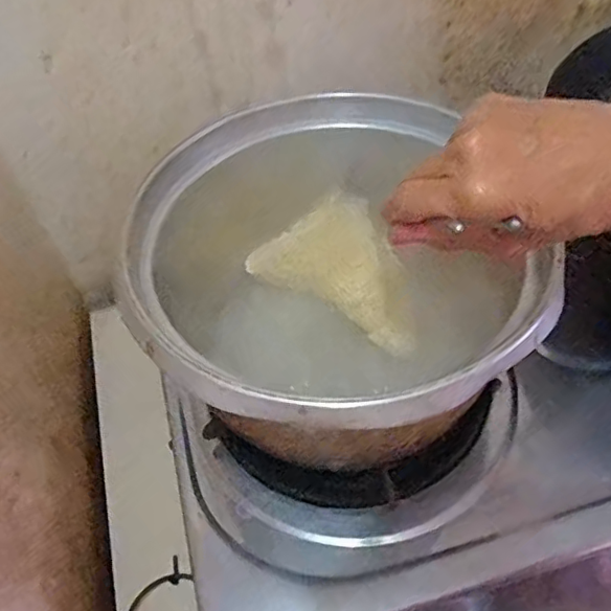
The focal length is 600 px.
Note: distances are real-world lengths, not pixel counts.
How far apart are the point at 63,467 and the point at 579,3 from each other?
25.81 inches

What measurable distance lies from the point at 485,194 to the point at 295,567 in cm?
28.7

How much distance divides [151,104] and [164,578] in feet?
1.388

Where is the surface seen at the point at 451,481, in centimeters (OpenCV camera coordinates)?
(10.5, 12.7, 43.1)

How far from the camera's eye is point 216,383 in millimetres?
283

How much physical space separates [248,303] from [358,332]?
0.089 m

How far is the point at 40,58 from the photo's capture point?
0.495m

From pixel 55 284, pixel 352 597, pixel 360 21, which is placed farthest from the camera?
pixel 55 284

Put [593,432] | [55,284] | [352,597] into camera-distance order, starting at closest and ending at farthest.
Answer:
1. [352,597]
2. [593,432]
3. [55,284]

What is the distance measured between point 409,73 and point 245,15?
181 millimetres

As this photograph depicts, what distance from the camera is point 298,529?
419 mm

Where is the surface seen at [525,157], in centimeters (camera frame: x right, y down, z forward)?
(9.5, -6.4, 25.8)

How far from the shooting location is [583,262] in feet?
1.533

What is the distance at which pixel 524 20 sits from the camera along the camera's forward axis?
0.591 metres

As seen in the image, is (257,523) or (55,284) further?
(55,284)

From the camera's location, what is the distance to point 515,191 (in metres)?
0.259

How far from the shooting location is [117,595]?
507mm

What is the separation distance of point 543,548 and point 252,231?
0.319 m

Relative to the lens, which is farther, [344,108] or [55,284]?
[55,284]

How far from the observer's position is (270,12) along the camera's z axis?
1.694 ft

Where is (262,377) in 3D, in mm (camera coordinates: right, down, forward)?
(-33, 54, 453)

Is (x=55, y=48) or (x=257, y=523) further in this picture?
(x=55, y=48)

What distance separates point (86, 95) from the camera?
53.2 cm
